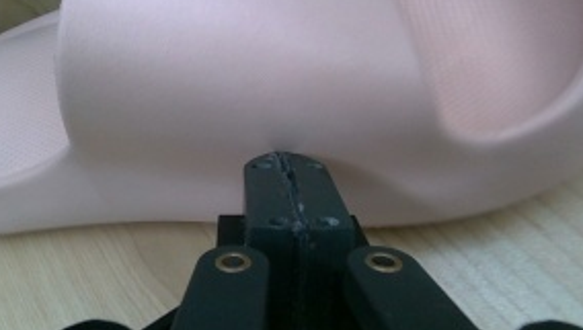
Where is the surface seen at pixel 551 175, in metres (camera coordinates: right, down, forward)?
(0.070, 0.003, 0.128)

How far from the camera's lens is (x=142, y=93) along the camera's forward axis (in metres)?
0.12

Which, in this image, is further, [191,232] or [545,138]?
[191,232]

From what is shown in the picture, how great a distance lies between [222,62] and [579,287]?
0.352ft

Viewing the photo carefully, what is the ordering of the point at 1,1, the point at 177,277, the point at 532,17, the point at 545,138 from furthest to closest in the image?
the point at 1,1
the point at 177,277
the point at 532,17
the point at 545,138

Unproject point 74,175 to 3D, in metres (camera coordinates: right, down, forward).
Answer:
(-0.070, 0.003, 0.138)

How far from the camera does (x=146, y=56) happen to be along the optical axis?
0.11 meters

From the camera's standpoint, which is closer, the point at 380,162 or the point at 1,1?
the point at 380,162

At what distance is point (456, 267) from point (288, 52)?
75 mm

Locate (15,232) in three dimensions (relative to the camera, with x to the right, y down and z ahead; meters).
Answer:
(-0.106, 0.026, 0.161)

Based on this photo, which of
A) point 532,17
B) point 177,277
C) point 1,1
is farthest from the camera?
point 1,1

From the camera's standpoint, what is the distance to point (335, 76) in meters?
0.10

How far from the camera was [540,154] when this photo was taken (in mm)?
101

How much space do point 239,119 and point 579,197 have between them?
9.8cm

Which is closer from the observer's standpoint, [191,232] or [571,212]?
[571,212]

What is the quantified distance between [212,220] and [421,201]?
0.205 feet

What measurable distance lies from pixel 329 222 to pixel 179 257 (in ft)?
0.27

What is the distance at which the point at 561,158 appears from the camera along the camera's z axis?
0.11 meters

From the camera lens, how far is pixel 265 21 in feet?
0.37

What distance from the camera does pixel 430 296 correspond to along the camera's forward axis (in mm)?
66

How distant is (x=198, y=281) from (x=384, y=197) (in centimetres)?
5.7

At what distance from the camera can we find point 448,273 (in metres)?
0.13

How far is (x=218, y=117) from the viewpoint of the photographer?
0.10 metres
